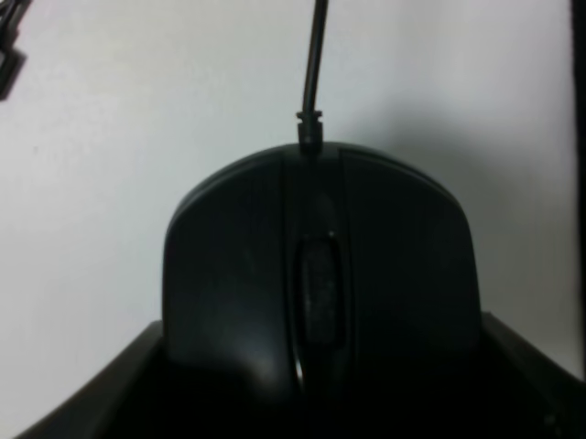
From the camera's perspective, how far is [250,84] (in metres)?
0.177

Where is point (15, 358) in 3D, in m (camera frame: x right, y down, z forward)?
(-0.101, 0.049, 0.200)

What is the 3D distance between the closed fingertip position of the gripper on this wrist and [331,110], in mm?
87

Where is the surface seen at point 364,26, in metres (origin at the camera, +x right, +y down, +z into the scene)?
(0.021, -0.061, 0.173)

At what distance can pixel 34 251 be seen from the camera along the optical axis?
190 millimetres

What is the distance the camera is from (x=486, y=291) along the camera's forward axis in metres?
0.197

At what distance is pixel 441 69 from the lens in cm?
17.7

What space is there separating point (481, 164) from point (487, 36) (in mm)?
40

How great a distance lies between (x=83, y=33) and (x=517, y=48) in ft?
0.442

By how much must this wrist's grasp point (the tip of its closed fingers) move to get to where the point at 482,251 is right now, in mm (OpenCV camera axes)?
(60, -20, 69)

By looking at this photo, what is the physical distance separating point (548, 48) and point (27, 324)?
0.197m

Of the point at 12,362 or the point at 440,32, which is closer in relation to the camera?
the point at 440,32

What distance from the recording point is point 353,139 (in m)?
0.182

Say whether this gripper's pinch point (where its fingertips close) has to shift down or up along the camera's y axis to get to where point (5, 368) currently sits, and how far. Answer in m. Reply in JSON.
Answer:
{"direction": "down", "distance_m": 0.022}

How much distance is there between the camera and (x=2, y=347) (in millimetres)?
199

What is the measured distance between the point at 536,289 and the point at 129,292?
0.142m

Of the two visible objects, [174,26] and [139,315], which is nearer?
[174,26]

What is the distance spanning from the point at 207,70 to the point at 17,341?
0.382 feet

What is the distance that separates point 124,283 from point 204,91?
2.82 inches

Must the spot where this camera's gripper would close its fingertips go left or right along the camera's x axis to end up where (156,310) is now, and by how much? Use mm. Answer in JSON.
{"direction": "left", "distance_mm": 53}

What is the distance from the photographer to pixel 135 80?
17.6 cm

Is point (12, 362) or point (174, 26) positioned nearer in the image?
point (174, 26)

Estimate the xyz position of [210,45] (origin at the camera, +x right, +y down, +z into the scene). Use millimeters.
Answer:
(-27, -55, 174)

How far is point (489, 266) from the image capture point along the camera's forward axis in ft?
0.638

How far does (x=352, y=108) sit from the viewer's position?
180 mm
